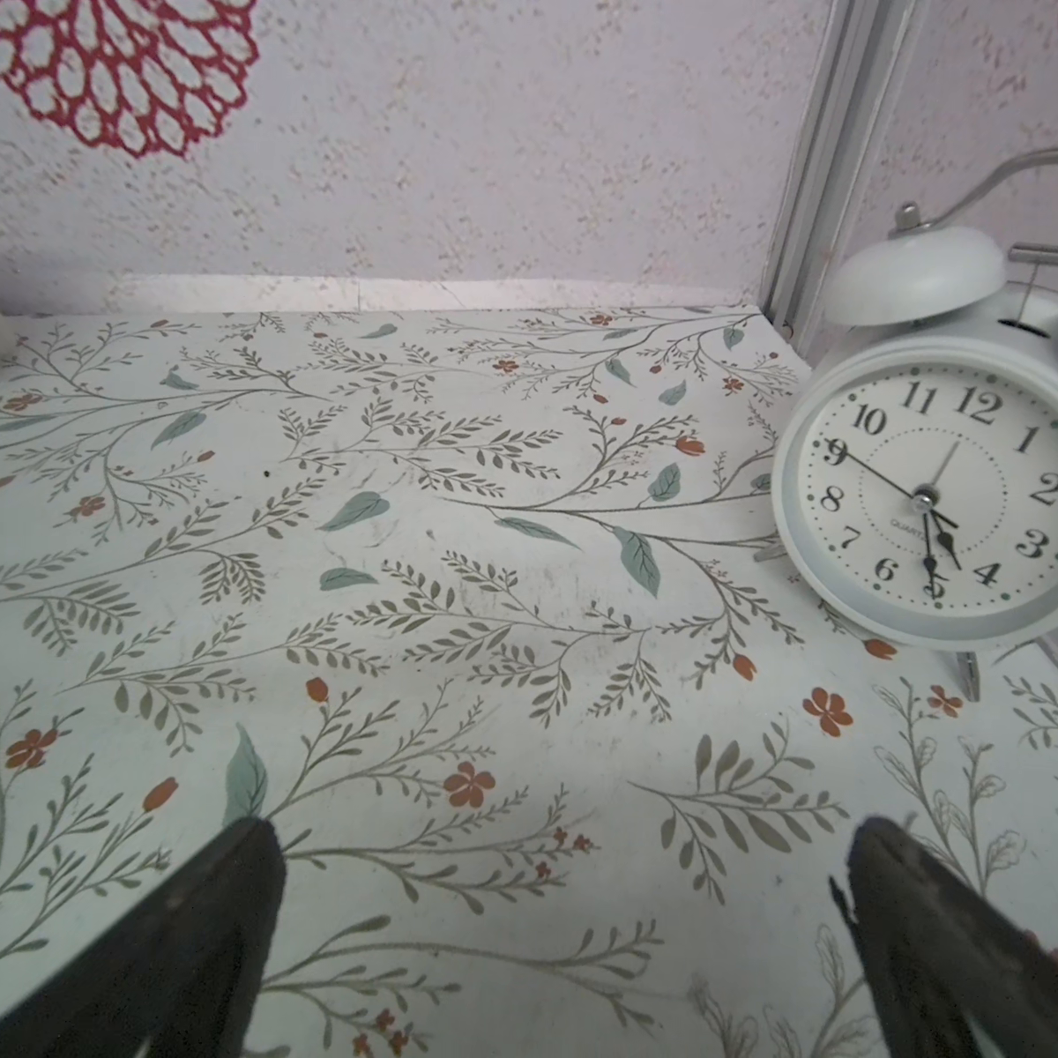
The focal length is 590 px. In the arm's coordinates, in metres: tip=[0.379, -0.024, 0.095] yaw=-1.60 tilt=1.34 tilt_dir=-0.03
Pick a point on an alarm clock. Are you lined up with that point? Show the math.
Alarm clock: pixel (998, 409)
Going straight down, the gripper lands at: (556, 1010)
Gap right in the image ≈ 0.131 m
Gap up in the image ≈ 0.121 m
Image right, in the arm's axes = (cos(yaw), sin(yaw)) = (cos(-1.60), sin(-1.60)) = (-0.029, -1.000)
Image up, in the arm's axes = (-sin(yaw), cos(yaw)) = (1.000, -0.029)
Move = gap right * image right + gap up * image up = 0.131 * (-0.029, -1.000) + 0.121 * (1.000, -0.029) = (0.117, -0.135) m
Goal = tip + move = (0.379, -0.024) + (0.117, -0.135) = (0.496, -0.159) m
Distance to move = sqrt(0.117^2 + (-0.135)^2) = 0.179 m
Lined up (within 0.02 m)? 0.179 >= 0.02, so no
